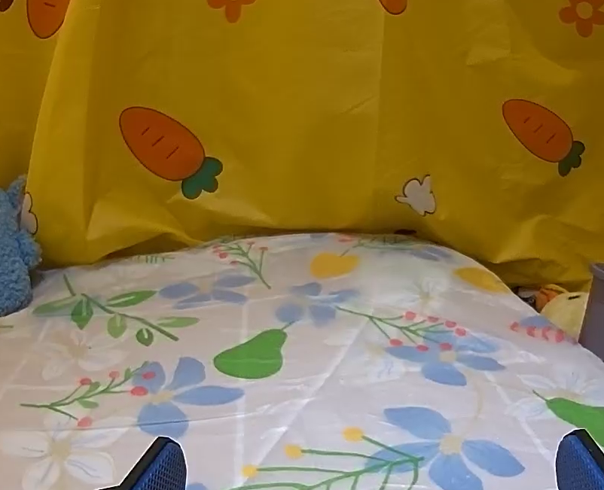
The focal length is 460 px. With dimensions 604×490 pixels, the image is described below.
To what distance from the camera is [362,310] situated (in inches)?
18.05

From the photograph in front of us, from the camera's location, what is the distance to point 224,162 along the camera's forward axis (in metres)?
0.622

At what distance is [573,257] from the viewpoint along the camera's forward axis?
69.0 centimetres

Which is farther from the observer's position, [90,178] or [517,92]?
[517,92]

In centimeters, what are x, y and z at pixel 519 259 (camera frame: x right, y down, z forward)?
(34.7, 1.6, 67.9)

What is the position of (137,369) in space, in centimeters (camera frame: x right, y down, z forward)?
(-14.1, 9.9, 35.8)

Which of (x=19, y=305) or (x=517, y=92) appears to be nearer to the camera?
(x=19, y=305)

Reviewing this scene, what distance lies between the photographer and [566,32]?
1.853 ft

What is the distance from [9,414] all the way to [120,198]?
1.113 feet

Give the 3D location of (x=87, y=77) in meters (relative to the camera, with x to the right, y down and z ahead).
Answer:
(-0.244, -0.193, 0.454)

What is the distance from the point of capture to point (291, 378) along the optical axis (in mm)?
348

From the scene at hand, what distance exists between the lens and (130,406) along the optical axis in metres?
0.310

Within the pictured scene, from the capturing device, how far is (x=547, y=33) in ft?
1.891

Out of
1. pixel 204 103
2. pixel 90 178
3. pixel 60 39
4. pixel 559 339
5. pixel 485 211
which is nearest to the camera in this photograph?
pixel 559 339

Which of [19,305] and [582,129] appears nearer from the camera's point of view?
[19,305]

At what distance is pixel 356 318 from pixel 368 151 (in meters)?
0.218

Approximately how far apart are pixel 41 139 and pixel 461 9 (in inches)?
23.15

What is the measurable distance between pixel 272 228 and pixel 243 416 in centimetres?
36.2

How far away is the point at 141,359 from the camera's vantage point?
374mm

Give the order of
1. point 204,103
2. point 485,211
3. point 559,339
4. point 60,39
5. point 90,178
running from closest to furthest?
point 559,339 → point 60,39 → point 90,178 → point 204,103 → point 485,211

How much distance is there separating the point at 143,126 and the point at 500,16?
531 millimetres

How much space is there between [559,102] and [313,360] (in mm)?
561

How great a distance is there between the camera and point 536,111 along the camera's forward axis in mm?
624
